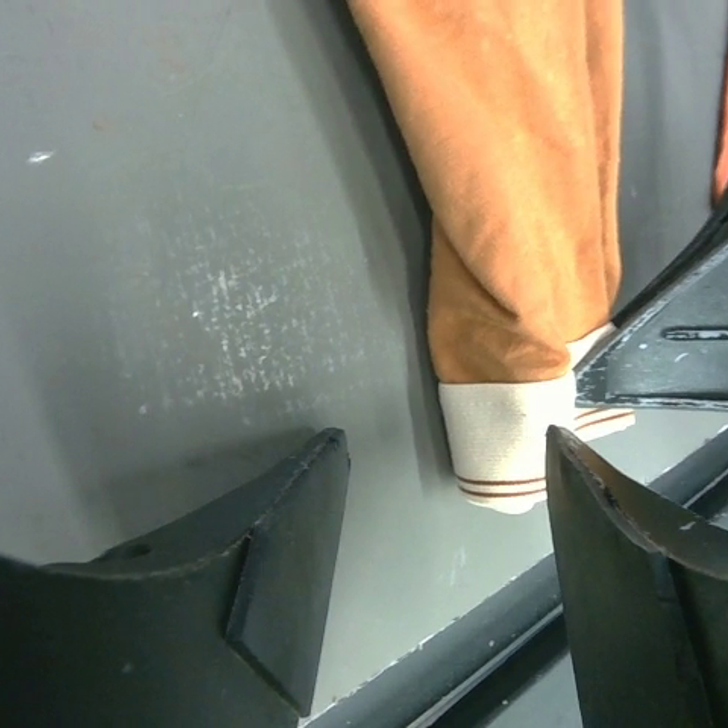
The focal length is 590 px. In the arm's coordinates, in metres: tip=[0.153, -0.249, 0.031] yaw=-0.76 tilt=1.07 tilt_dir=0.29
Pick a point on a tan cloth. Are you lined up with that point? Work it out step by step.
Tan cloth: pixel (504, 87)
Where the gripper would land if lowered vertically: (392, 433)
Error right in the picture ~ 0.011 m
Error up in the picture ~ 0.090 m
Picture right, in the arm's axes = (cos(yaw), sin(yaw)) = (cos(-0.76), sin(-0.76)) = (0.725, -0.689)
Picture up, in the arm's axes = (-sin(yaw), cos(yaw)) = (0.689, 0.725)
Move = error right * picture right + error up * picture up = 0.011 * (0.725, -0.689) + 0.090 * (0.689, 0.725) = (0.070, 0.058) m
New position = tip + move = (0.153, -0.249) + (0.070, 0.058) = (0.223, -0.191) m
Distance to move = sqrt(0.070**2 + 0.058**2) = 0.091 m
Lined up (within 0.02 m)? 0.091 >= 0.02, so no
